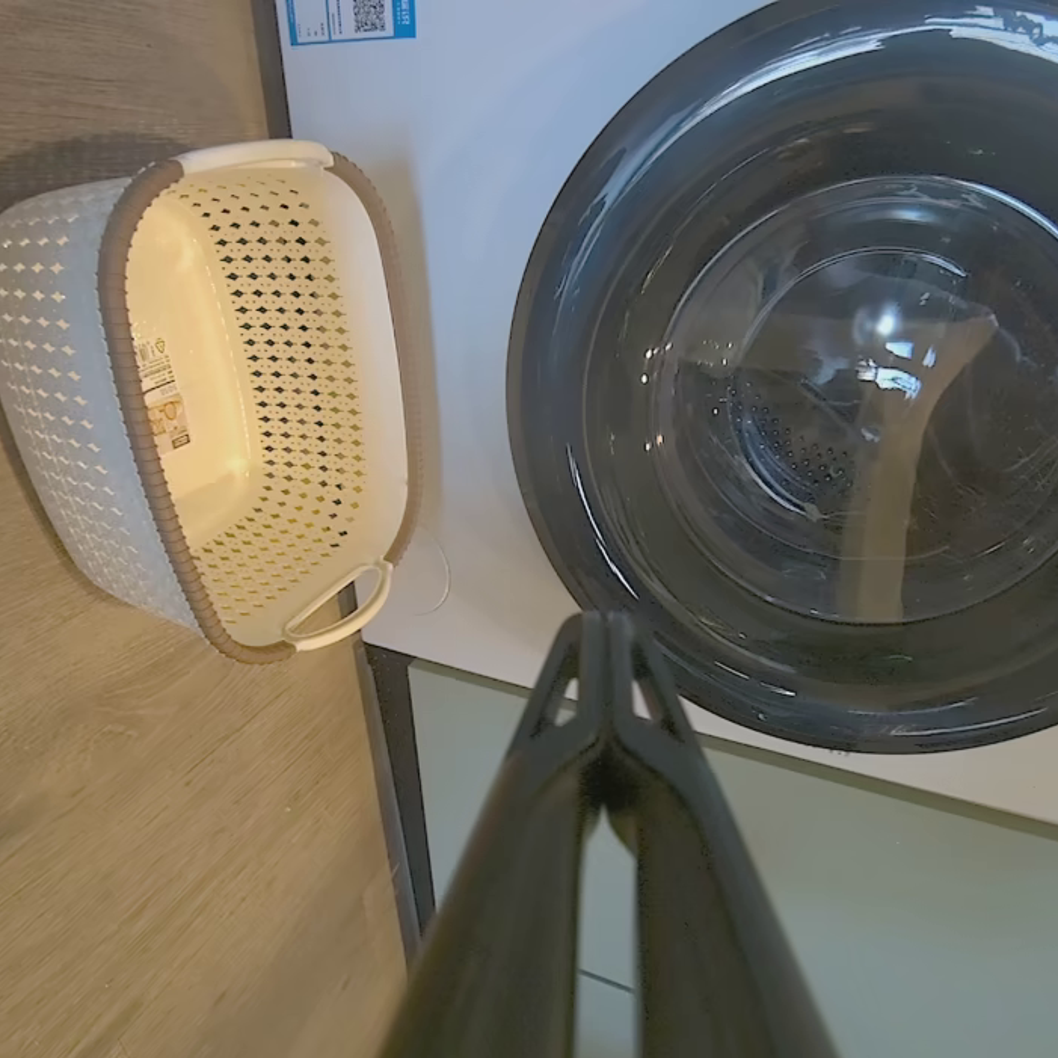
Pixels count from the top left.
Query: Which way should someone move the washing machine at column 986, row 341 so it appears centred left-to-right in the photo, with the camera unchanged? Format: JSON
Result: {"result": "left"}
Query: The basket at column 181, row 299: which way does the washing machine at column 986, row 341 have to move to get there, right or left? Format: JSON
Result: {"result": "left"}
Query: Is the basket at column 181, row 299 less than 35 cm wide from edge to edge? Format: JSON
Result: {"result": true}
